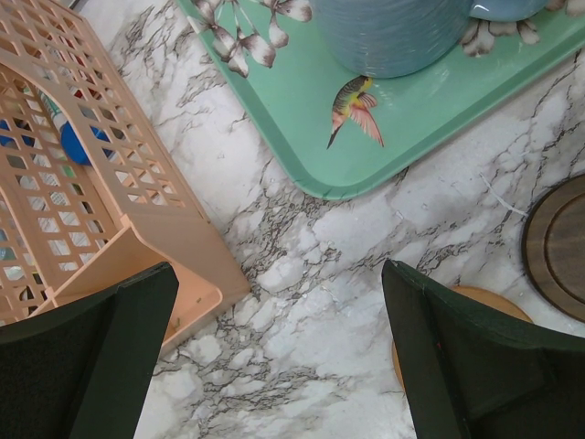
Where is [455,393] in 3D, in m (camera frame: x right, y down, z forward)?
(0.038, 0.041, 0.085)

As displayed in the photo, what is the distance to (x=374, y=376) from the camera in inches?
9.74

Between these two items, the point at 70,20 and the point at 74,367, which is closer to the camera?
the point at 74,367

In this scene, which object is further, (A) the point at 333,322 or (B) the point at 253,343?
(B) the point at 253,343

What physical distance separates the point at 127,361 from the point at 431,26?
0.699 ft

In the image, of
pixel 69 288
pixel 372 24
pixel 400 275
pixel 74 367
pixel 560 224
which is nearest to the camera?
pixel 74 367

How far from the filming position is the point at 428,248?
9.34 inches

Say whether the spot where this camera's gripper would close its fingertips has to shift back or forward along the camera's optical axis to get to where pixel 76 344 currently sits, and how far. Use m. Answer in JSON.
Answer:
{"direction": "back", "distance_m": 0.068}

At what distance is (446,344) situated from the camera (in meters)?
0.090

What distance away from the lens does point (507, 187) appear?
22.2 cm

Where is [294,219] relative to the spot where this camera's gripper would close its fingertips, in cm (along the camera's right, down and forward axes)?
(0.6, -2.2, 12.1)

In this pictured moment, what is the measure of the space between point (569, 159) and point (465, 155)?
5.7cm

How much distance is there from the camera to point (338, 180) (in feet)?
0.840

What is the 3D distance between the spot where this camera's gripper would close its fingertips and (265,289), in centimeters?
13.3

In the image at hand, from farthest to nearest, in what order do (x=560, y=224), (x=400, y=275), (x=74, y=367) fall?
(x=560, y=224)
(x=400, y=275)
(x=74, y=367)

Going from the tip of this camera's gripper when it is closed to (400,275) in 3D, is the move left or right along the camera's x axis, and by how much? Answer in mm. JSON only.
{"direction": "right", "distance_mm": 44}

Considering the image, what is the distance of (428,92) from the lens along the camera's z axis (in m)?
0.236

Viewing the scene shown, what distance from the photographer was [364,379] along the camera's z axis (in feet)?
0.819

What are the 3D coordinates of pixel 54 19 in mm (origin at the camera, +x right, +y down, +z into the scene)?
(-206, -174, 302)

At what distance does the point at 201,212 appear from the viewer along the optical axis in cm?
29.2

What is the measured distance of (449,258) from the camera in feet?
0.763

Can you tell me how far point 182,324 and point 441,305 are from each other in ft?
0.833

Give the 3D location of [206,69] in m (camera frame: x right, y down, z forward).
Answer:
(-0.076, -0.131, 0.302)

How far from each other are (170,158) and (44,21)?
5.66 inches

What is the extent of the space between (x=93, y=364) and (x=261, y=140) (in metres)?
0.220

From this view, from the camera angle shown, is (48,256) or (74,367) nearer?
(74,367)

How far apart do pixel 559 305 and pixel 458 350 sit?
6.59 inches
